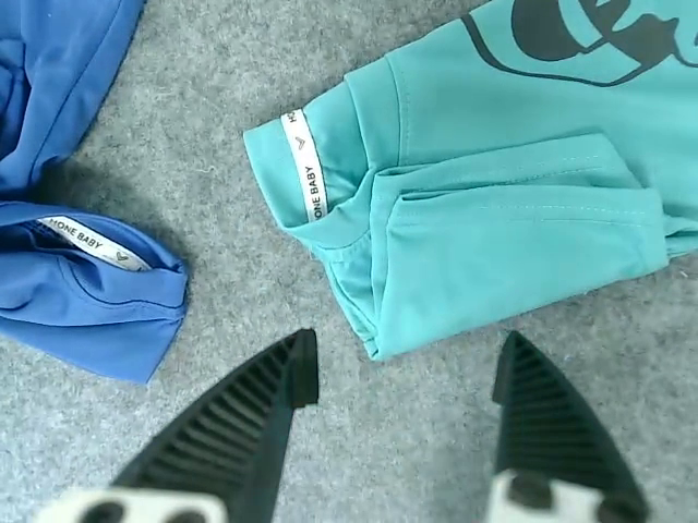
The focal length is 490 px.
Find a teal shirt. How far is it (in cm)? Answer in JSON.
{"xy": [502, 208], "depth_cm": 21.3}
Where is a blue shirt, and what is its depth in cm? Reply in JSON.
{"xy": [82, 300], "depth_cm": 22.1}
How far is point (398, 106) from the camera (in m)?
0.21
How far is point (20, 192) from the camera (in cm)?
23.1
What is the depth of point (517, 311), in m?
0.22
